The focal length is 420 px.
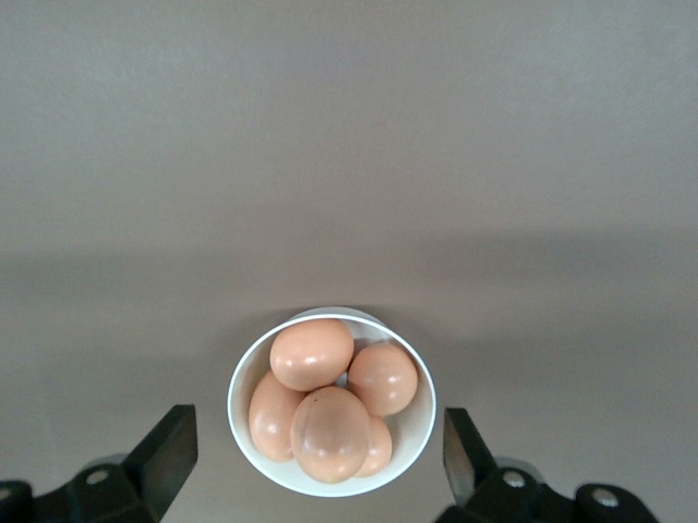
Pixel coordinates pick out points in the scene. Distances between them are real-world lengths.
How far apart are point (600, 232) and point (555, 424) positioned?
0.13m

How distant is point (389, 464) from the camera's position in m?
0.25

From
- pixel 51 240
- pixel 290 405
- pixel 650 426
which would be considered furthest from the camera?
pixel 650 426

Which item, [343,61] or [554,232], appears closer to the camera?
[343,61]

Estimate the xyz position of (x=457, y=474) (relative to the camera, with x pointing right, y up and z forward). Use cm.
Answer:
(3.2, -6.4, 12.8)

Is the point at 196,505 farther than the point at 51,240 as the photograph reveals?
Yes

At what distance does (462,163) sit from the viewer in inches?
9.84

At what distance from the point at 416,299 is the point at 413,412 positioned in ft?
0.23

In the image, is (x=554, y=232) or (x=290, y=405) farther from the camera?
(x=554, y=232)

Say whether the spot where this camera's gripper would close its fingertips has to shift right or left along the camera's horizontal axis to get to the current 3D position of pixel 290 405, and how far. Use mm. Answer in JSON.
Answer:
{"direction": "left", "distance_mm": 23}

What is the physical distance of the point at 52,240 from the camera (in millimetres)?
259

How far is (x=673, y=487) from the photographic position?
0.30m

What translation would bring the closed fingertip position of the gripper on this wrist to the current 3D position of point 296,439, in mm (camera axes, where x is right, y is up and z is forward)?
(-17, -28, 46)

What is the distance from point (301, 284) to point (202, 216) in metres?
0.07

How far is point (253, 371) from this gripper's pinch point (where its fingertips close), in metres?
0.10

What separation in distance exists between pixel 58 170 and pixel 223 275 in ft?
0.38

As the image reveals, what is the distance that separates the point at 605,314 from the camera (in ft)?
0.89

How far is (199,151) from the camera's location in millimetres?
248

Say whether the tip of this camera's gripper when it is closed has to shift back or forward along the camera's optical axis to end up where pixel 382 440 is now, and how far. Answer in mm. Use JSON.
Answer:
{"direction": "forward", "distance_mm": 74}

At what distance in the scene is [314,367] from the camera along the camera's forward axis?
0.23 metres

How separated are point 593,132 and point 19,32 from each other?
331 mm

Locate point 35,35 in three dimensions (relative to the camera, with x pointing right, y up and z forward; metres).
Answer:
(-0.176, 0.127, 0.233)

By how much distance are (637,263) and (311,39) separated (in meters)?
0.24

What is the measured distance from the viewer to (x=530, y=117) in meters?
0.24

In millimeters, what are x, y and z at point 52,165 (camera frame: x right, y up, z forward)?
(-178, 59, 249)

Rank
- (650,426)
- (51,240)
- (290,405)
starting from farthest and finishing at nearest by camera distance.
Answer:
(650,426)
(51,240)
(290,405)

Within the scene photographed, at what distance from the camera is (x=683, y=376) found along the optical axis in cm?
28.2
